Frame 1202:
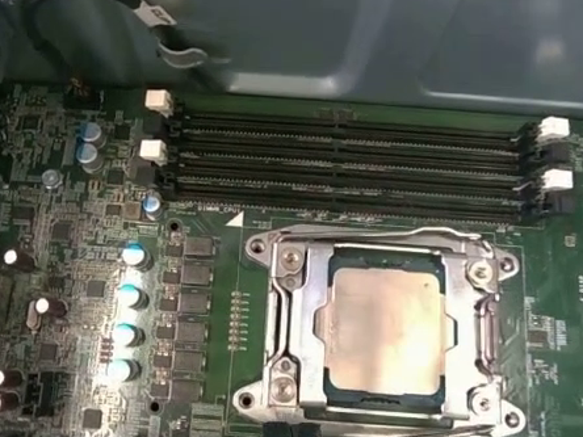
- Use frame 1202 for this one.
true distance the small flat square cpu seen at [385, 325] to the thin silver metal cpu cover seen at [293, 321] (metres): 0.032
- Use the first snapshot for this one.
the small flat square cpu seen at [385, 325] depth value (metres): 0.183
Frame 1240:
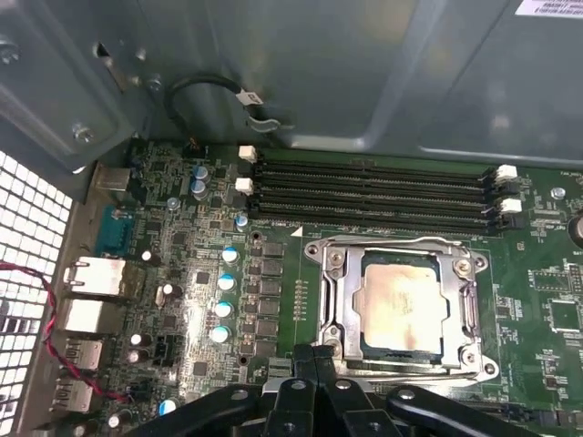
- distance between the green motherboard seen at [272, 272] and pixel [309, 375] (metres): 0.072
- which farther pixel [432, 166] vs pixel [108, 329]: pixel [432, 166]
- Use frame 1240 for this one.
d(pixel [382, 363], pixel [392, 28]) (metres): 0.150
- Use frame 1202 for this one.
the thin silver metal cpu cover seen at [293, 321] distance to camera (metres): 0.184
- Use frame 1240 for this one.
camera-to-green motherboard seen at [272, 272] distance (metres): 0.193
